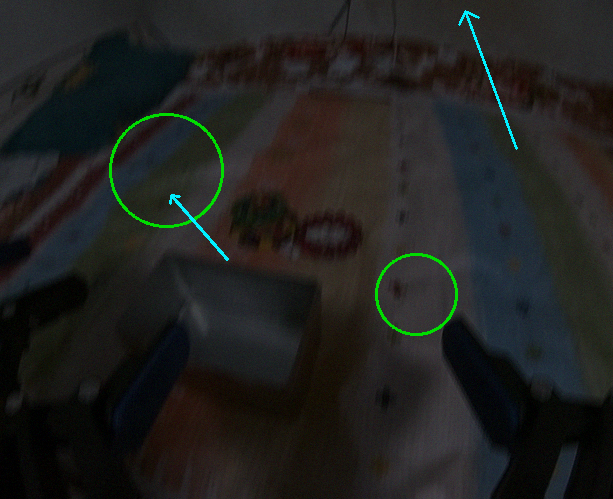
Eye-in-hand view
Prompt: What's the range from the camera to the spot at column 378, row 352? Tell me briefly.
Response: About 254mm from the camera.

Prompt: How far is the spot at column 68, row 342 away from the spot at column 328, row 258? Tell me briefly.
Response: Straight line: 306mm.

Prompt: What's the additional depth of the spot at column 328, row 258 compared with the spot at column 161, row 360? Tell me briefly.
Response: Roughly 254mm farther from the camera.

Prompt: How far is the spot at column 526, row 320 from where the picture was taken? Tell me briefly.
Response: Roughly 259mm from the viewpoint.

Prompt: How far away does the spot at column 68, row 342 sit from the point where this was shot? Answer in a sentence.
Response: I'd say 261mm.

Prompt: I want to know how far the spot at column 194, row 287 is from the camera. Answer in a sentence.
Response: I'd estimate 286mm.

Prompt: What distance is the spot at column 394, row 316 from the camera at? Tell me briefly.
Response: About 280mm from the camera.

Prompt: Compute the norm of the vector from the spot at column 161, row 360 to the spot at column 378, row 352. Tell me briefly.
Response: Roughly 204mm in a straight line.

